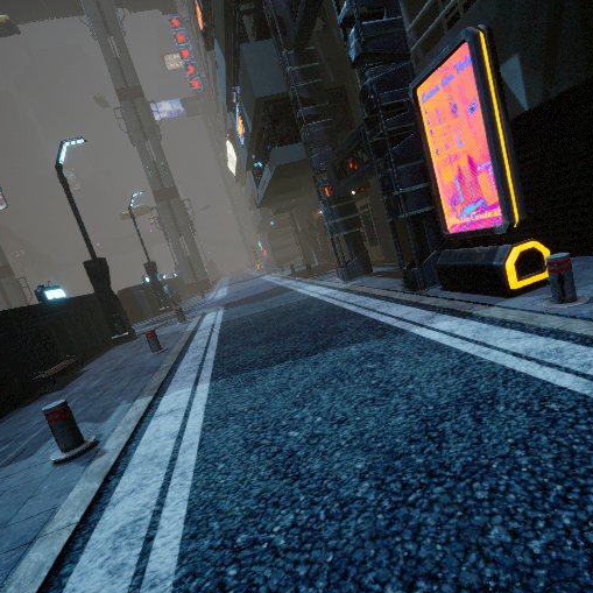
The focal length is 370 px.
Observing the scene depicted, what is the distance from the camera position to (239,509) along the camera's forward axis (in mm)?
2409

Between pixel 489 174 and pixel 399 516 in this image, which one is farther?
pixel 489 174

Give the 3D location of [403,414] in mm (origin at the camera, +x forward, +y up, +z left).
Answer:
(2891, -944, -865)

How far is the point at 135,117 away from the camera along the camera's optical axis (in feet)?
116

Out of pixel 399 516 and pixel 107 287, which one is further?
pixel 107 287

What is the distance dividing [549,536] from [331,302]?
757 centimetres

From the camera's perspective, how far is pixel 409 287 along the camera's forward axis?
23.6 ft

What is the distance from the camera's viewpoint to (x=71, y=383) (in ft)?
29.0

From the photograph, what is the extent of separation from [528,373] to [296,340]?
3941 mm

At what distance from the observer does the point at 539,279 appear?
4.75 meters

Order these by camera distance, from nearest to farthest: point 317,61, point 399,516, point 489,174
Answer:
1. point 399,516
2. point 489,174
3. point 317,61

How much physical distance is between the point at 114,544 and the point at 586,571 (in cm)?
264

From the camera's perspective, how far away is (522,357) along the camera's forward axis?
125 inches

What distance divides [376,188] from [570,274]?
9.05 meters

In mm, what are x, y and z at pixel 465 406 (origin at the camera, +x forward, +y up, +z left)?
(2712, -836, -1291)

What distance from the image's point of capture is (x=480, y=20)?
629 cm

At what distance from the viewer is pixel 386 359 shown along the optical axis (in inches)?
164

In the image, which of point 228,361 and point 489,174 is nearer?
point 228,361

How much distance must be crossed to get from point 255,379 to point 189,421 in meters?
1.03

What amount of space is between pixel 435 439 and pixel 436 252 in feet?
16.4

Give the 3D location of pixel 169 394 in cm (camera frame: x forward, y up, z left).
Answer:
(563, -145, 184)

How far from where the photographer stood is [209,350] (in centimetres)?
785

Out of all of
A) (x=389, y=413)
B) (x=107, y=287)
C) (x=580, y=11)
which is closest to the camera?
(x=389, y=413)
